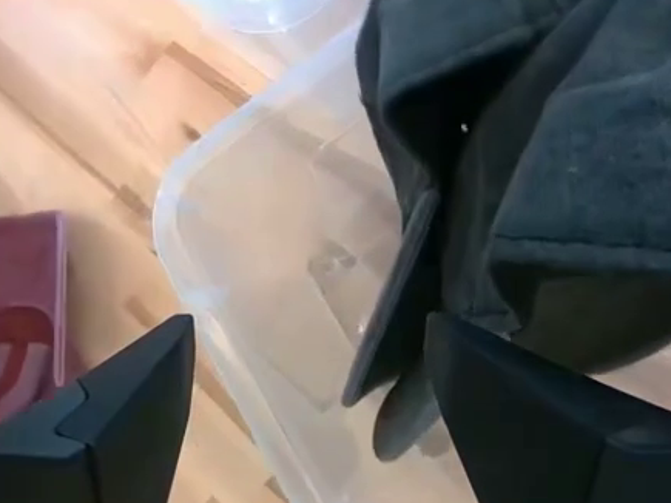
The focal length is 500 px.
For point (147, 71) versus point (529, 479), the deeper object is point (147, 71).
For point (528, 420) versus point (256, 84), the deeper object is point (256, 84).
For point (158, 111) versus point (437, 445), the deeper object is point (158, 111).
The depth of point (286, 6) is three hundred seventy-one millimetres.
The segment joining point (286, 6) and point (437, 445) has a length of three hundred eighteen millimetres.
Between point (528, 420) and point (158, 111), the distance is three hundred seventy-one millimetres.
